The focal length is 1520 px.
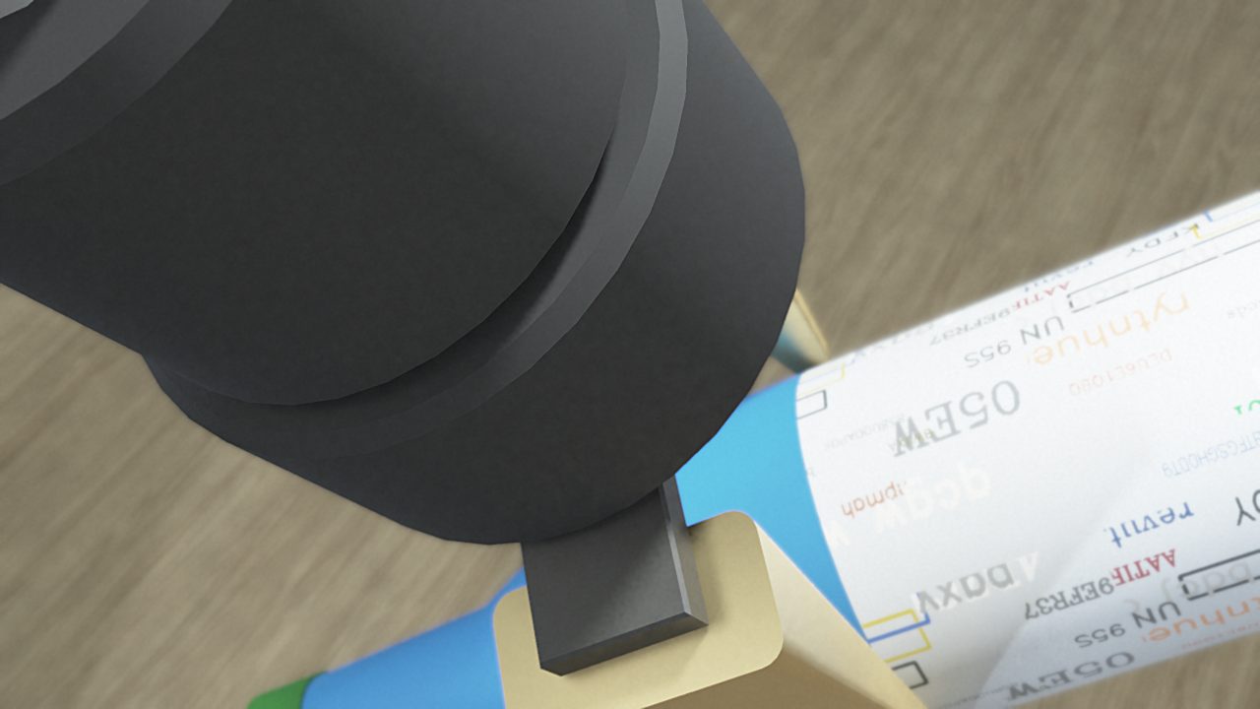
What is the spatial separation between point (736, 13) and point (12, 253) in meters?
2.395

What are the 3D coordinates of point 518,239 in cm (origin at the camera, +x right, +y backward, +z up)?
(-1.0, -14.2, 1.1)

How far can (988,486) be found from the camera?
0.267 meters

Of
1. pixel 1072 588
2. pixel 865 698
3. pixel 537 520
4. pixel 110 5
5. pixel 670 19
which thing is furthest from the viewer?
pixel 1072 588

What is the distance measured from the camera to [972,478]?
268 millimetres

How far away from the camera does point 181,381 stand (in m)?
0.165

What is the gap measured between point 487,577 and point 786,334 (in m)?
1.434

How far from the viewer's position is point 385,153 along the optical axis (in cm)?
12.5

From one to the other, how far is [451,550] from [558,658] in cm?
157.9

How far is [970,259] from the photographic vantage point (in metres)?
2.029

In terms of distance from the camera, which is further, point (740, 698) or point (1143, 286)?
point (1143, 286)

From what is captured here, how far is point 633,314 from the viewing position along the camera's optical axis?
15.2 cm

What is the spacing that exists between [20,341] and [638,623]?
6.523 ft

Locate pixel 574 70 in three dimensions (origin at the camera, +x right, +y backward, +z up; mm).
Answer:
(-5, -140, 26)

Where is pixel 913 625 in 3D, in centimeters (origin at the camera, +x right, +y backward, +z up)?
(5.1, -27.3, -4.9)

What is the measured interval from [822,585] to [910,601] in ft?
0.052

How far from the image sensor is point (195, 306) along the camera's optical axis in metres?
0.131

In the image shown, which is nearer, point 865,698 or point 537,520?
point 537,520

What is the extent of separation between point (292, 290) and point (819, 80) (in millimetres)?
2243

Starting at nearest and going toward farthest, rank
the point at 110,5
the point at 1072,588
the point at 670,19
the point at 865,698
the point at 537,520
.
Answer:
1. the point at 110,5
2. the point at 670,19
3. the point at 537,520
4. the point at 865,698
5. the point at 1072,588

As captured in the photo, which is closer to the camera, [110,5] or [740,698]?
[110,5]

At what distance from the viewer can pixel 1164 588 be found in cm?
26.3

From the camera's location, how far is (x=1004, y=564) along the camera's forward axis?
0.266 metres
